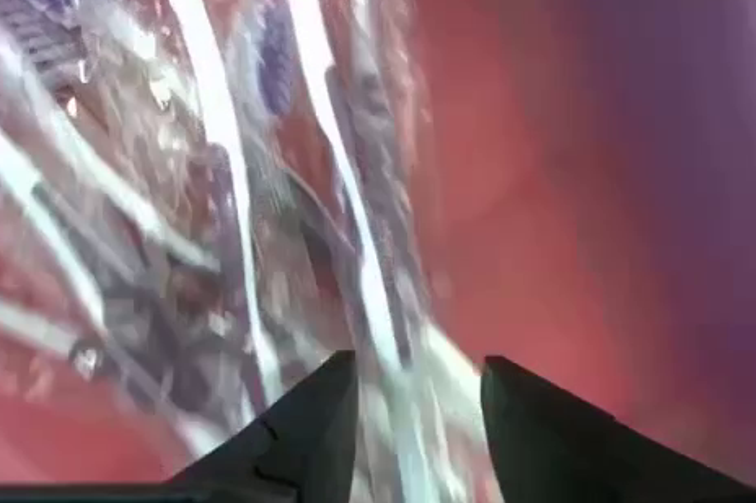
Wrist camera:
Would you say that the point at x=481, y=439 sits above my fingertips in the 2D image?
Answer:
No
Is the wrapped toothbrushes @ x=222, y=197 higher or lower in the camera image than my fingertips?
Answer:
Higher
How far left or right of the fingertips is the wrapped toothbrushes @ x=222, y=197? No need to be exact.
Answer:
Left by 5cm
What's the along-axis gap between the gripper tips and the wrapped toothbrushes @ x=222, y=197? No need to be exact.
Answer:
3cm
